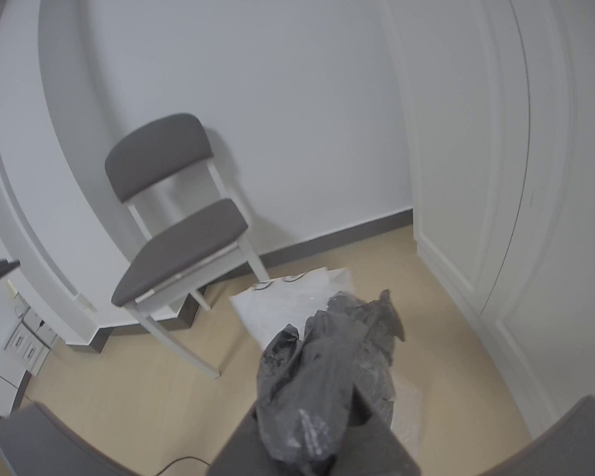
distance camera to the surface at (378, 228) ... 0.941 meters.
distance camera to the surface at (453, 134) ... 0.328 meters.
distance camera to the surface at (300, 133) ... 0.711 meters.
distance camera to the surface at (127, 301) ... 0.364 meters.
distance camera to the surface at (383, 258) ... 0.815 meters.
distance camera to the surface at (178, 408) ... 0.506 meters.
